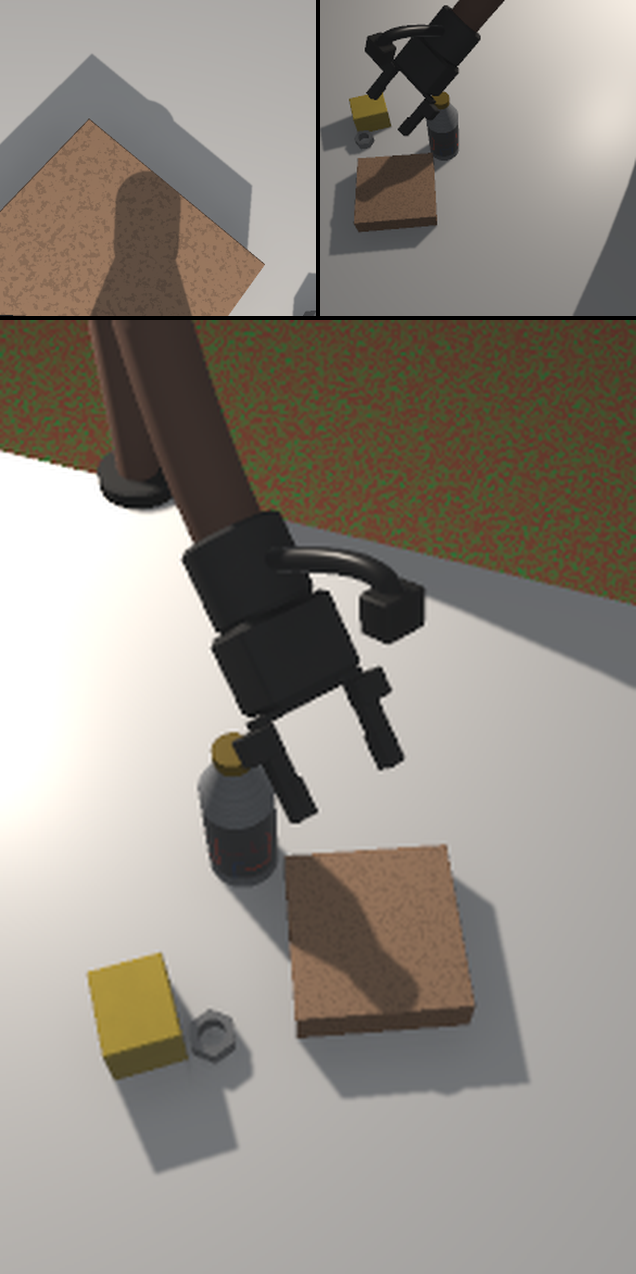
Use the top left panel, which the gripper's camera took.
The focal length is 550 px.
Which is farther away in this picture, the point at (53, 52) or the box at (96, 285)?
the point at (53, 52)
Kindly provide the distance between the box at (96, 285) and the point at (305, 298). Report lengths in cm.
13.9cm
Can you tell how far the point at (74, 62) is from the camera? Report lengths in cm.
36.6cm
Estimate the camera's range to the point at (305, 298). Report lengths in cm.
34.2cm
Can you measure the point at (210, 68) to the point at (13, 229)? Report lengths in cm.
17.4cm
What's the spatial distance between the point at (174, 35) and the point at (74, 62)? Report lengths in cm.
7.2cm
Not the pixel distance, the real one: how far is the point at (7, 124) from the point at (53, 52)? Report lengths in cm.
5.8cm
